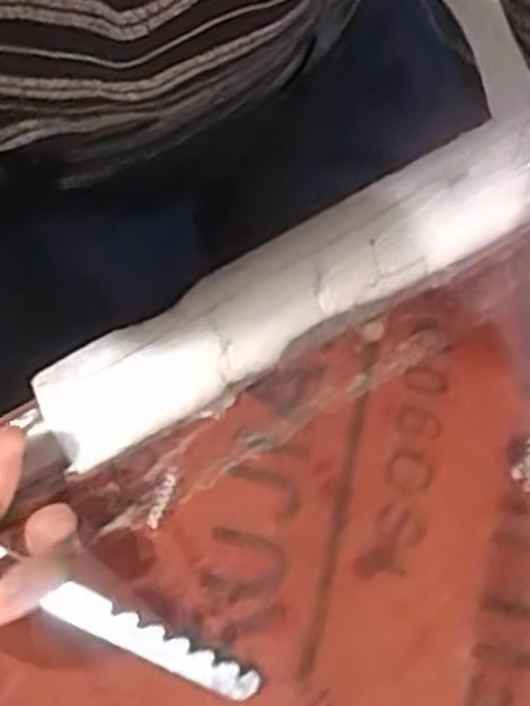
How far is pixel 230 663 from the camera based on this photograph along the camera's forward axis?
369 millimetres

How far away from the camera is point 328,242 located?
1.275ft

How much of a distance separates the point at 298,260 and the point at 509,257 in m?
0.09

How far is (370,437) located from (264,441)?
43mm

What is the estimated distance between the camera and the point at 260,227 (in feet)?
1.82

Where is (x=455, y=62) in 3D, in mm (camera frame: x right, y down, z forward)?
(115, -175, 571)

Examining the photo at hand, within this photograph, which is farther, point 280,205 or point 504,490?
point 280,205

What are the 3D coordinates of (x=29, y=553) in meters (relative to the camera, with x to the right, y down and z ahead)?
(-0.083, 0.070, 0.342)

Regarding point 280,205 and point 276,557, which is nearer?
point 276,557

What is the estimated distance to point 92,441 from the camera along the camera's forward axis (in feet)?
1.24

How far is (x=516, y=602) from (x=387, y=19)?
1.036ft

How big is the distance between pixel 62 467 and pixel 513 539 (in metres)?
0.18

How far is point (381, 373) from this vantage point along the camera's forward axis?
0.40 m

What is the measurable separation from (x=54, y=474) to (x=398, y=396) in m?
0.14

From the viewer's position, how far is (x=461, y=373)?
0.40m

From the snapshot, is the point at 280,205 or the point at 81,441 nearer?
the point at 81,441

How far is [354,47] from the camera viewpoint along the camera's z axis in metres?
0.52

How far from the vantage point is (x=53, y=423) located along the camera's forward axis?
14.81 inches

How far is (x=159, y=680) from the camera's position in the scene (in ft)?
1.22

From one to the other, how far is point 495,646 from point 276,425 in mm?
117

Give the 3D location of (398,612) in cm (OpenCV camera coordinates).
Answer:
(5.1, 9.9, 38.3)
